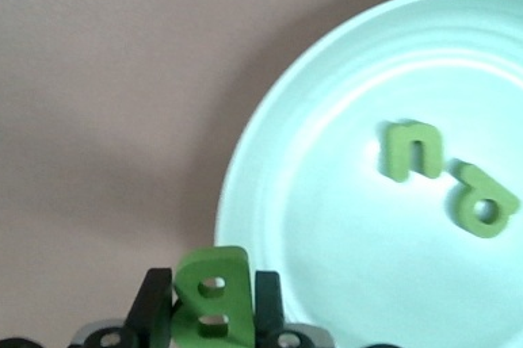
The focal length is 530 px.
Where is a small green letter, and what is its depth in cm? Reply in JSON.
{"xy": [212, 321], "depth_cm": 14.7}
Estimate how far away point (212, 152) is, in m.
0.218
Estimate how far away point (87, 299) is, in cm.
21.9
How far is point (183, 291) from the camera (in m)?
0.144
